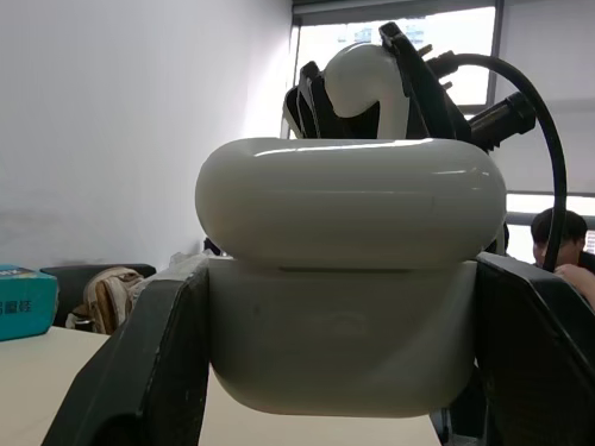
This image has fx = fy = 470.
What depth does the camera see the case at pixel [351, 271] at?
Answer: About 0.086 m
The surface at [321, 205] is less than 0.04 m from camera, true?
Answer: No
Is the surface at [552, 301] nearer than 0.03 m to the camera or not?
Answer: No
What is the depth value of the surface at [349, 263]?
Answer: About 0.083 m
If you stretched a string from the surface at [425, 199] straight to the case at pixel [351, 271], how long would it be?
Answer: About 0.019 m
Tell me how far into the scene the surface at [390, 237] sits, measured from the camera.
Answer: About 0.078 m
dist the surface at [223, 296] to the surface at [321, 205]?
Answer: About 0.027 m
